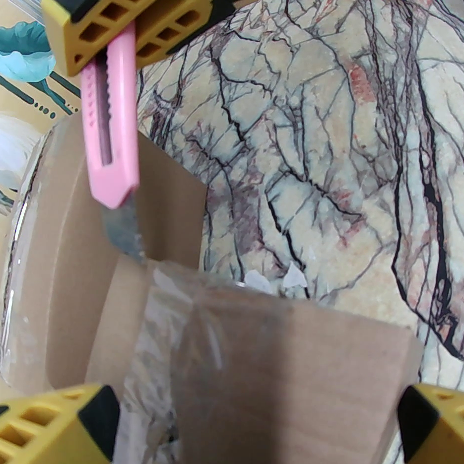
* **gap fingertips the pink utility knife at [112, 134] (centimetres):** 10.1
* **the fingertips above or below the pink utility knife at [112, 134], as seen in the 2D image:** below
